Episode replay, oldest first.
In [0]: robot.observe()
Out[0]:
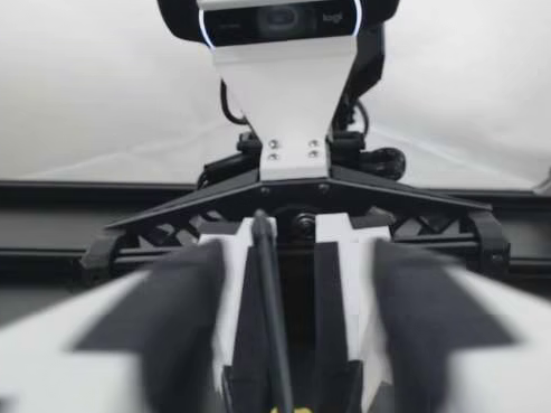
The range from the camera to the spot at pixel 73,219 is 0.759 meters.
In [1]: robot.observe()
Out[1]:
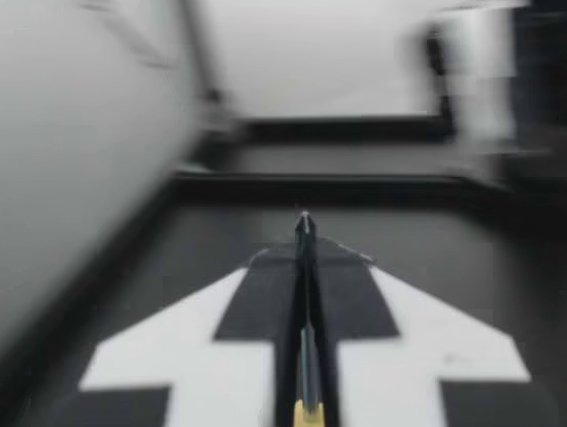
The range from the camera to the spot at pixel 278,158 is 0.795 meters.
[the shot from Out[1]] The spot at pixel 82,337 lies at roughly 0.535 meters from the camera.
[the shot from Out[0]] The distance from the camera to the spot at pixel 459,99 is 0.853 meters.
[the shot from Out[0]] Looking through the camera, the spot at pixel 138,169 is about 0.902 meters away.
